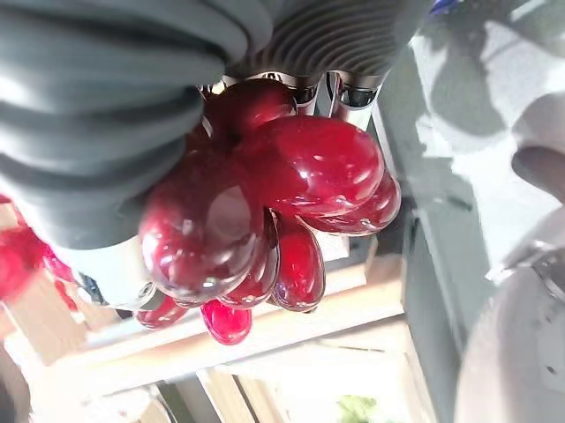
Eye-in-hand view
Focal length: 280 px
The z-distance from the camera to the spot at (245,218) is 0.062 m.
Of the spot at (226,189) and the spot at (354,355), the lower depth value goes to the spot at (226,189).
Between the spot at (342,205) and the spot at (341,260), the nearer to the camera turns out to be the spot at (342,205).
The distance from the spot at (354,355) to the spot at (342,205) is 0.398 m.
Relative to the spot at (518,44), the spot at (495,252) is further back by 0.178 m.
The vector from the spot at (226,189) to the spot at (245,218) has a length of 0.008 m.
